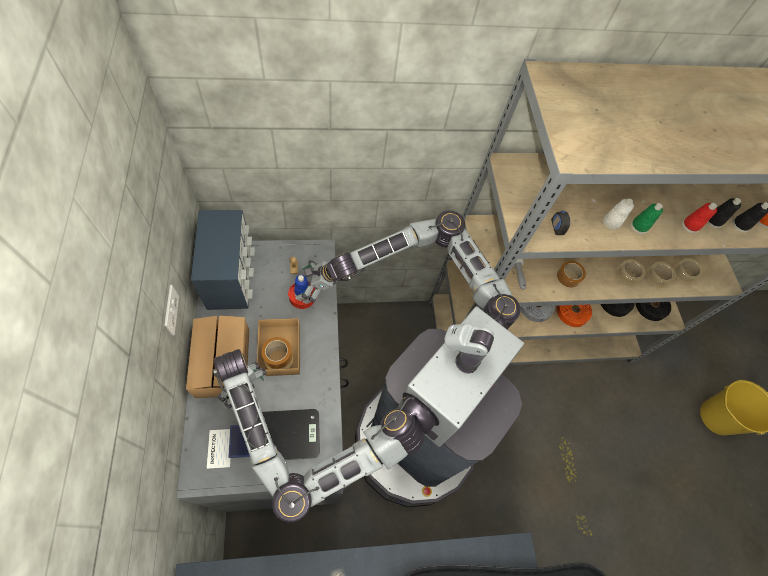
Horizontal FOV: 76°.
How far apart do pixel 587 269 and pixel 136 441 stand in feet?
5.960

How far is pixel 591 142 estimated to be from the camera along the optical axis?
4.470ft

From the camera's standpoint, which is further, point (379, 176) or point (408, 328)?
point (408, 328)

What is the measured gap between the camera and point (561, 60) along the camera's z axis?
1516 millimetres

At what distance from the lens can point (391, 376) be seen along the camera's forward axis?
5.408 feet

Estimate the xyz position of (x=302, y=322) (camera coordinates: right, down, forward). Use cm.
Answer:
(-32.2, 13.6, 193.4)

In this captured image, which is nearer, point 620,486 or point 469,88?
point 469,88

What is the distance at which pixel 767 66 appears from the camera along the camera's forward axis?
5.248 feet

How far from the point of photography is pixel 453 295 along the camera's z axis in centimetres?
246.4

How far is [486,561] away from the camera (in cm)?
161.6

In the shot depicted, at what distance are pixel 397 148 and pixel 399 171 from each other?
128 mm

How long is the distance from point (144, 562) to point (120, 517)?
0.777 ft

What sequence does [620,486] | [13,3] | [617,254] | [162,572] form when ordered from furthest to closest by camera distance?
[620,486]
[617,254]
[162,572]
[13,3]

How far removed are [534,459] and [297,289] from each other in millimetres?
1631

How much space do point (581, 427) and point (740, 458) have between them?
2.958 ft

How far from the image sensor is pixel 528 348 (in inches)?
110.41

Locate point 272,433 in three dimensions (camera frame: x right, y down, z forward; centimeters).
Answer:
(-39.0, 50.9, 171.3)

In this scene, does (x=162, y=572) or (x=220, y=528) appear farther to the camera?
(x=220, y=528)

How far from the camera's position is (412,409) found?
4.549 feet

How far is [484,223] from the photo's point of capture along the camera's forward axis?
2192mm

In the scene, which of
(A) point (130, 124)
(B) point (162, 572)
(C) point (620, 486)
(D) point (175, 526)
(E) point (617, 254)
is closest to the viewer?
(A) point (130, 124)

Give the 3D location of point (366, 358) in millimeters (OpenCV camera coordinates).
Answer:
(-100, 402, 2792)

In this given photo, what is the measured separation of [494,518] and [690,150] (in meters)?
1.914
